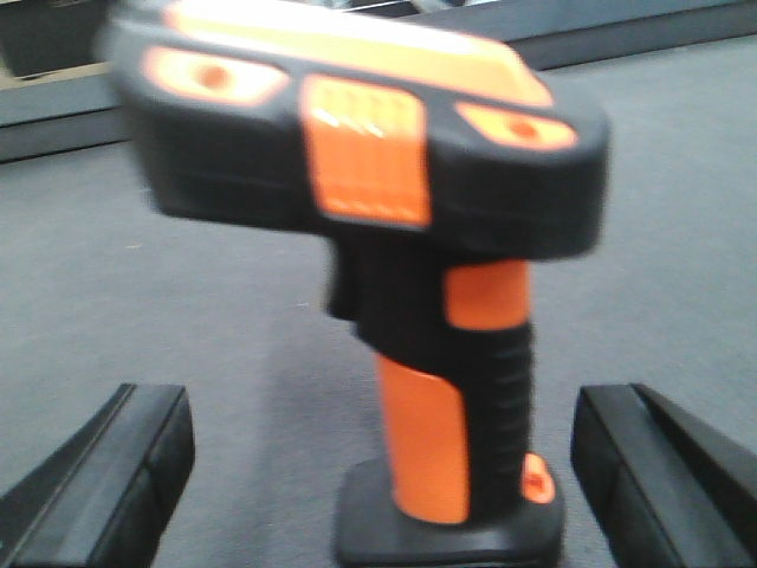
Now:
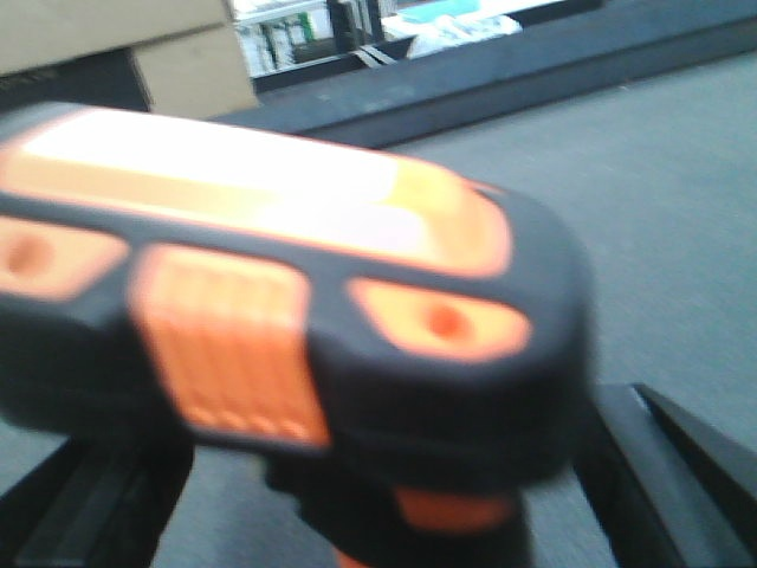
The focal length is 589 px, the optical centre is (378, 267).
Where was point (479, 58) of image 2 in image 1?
[539, 7]
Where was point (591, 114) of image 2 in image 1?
[644, 72]
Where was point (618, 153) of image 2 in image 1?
[663, 110]
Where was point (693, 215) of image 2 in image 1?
[725, 170]
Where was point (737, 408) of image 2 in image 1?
[730, 329]
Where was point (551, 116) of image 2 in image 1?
[604, 71]
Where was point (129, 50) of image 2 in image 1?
out of view
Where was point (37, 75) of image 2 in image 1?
out of view
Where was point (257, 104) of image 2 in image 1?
hidden
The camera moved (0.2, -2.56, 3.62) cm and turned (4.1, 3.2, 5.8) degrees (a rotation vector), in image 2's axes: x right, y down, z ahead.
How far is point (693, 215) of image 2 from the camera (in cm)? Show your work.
Same point in image 1: (725, 170)
Lens distortion: small
Without the rotation = (725, 170) rotated by (-4.1, -3.2, -5.8) degrees = (670, 184)
Shift in y = 184 - 215 = -31 px
Pixels from centre = 184 - 267 = -83 px
Depth = (focal length * move down - pixels from centre * move ahead) / shift = (589 * (-2.56) - (-83) * 3.62) / (-31) = (-1507.84 - (-300.46)) / (-31) = -1207.38 / (-31) = 38.9 cm
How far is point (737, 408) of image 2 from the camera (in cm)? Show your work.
Same point in image 1: (730, 329)
Lens distortion: small
Without the rotation = (730, 329) rotated by (-4.1, -3.2, -5.8) degrees = (696, 336)
Shift in y = 336 - 408 = -72 px
Pixels from centre = 336 - 267 = 69 px
Depth = (focal length * move down - pixels from centre * move ahead) / shift = (589 * (-2.56) - 69 * 3.62) / (-72) = (-1507.84 - 249.78) / (-72) = -1757.62 / (-72) = 24.4 cm
